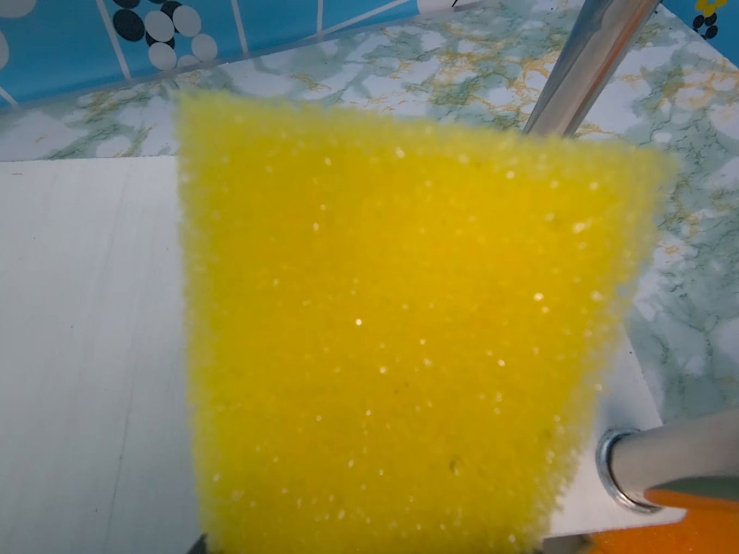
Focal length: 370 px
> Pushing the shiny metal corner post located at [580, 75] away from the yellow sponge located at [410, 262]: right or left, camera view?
Right
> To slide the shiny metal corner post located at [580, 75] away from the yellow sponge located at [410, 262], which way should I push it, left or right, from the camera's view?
Right
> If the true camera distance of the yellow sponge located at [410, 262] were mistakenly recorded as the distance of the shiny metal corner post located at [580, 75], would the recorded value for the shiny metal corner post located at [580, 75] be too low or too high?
Too low
